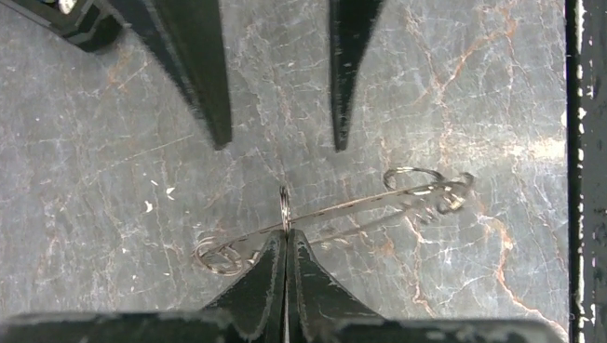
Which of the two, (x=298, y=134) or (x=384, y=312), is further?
(x=298, y=134)

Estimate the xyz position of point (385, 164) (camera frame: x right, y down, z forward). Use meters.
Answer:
(0.068, -0.005, 0.339)

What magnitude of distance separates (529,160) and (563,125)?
0.038m

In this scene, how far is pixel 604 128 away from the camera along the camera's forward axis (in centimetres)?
31.7

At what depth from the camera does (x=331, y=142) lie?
348 millimetres

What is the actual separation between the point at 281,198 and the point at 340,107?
21.8 centimetres

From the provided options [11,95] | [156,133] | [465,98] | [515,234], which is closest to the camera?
[515,234]

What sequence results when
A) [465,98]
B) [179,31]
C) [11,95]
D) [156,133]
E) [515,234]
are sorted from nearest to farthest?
[179,31] → [515,234] → [465,98] → [156,133] → [11,95]

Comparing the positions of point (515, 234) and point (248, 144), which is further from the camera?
point (248, 144)

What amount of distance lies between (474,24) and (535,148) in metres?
0.115

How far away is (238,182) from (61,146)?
0.611 ft

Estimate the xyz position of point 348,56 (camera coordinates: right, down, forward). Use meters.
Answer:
(0.012, -0.032, 0.114)

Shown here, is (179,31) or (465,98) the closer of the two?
(179,31)

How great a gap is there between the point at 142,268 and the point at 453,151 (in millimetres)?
288

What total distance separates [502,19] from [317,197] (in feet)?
0.701

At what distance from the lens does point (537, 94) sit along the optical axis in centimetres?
32.9

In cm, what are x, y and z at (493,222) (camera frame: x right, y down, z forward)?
(15.0, 4.1, 31.9)

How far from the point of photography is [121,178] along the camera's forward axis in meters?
0.373

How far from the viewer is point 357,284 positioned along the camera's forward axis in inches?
12.88

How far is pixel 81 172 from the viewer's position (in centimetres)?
38.0

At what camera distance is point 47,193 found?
1.255 ft

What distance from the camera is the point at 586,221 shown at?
0.309 meters

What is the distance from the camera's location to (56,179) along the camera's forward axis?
38.3 centimetres
